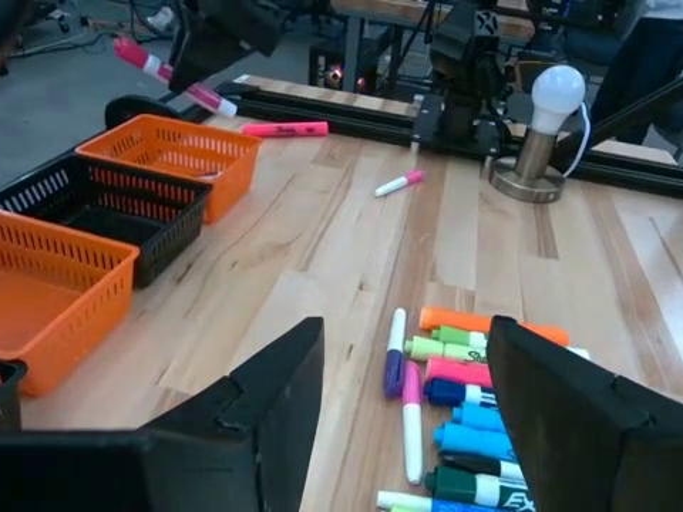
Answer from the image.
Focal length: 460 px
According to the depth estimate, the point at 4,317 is 35.4 centimeters from the camera.
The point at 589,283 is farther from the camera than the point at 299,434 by 36.3 centimeters.
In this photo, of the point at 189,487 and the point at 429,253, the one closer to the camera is the point at 189,487.
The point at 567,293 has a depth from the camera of 43.0 centimeters.
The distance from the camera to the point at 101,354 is 33.8 centimeters.
